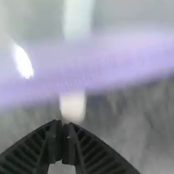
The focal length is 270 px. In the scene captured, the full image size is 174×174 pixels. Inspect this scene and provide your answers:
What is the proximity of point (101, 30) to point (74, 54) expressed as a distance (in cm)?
1.6

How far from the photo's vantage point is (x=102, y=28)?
119mm

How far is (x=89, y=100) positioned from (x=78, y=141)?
2.2cm

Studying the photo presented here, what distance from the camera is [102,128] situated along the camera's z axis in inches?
5.15

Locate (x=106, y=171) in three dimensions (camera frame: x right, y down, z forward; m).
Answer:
(0.007, 0.030, 0.096)

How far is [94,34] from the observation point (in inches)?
4.73

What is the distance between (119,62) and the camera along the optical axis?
0.395ft

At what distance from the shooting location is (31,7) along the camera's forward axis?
11.9 cm

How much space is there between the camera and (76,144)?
111 mm

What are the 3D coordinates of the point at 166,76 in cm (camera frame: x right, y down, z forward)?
(3.7, -0.5, 12.3)

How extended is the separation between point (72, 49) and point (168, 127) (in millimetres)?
59

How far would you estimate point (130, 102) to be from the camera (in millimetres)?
127

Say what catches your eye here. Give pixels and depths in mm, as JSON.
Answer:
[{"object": "pouch", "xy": [115, 14], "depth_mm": 118}]

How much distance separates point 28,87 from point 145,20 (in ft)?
0.199

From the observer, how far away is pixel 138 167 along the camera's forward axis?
135 mm
